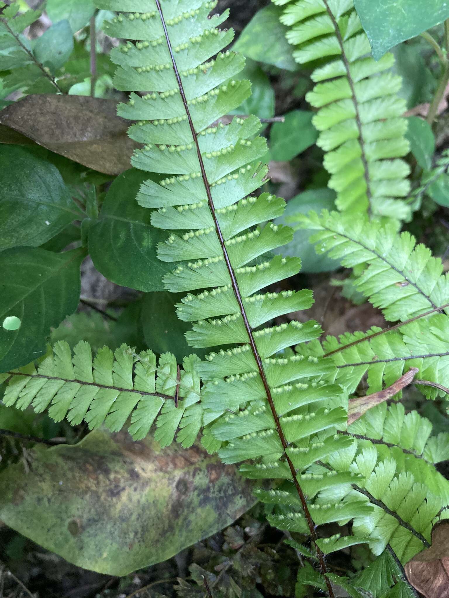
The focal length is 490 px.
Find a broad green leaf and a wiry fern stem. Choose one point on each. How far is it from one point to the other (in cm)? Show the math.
Broad green leaf: at (128, 238), depth ≈ 14.2 cm
Wiry fern stem: at (89, 384), depth ≈ 14.3 cm
Gap in the image plane ≈ 4.4 cm
Depth gap = 14.3 - 14.2 = 0.1 cm
Distance = sqrt(gap in the image plane^2 + depth gap^2) = sqrt(4.4^2 + 0.1^2) = 4.4 cm
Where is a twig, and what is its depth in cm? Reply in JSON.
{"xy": [93, 55], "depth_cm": 19.1}
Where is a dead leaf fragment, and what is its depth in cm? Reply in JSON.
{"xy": [378, 396], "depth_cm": 14.6}
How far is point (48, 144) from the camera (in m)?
0.151
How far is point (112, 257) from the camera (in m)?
0.142
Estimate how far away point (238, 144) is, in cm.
12.9
